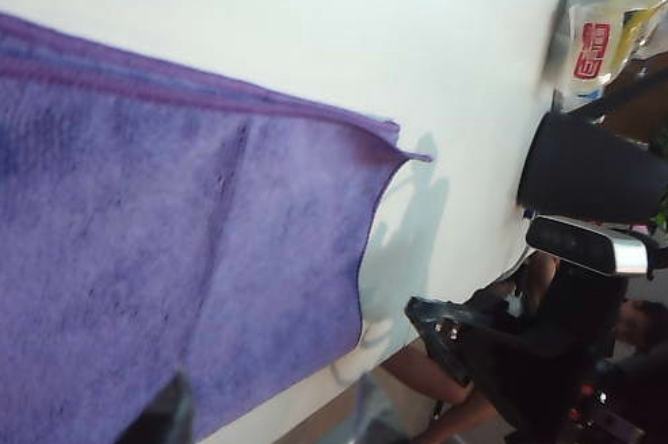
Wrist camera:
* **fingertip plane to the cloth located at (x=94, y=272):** 8 cm
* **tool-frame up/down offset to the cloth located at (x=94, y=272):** Down by 4 cm
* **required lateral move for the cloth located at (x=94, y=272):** Left
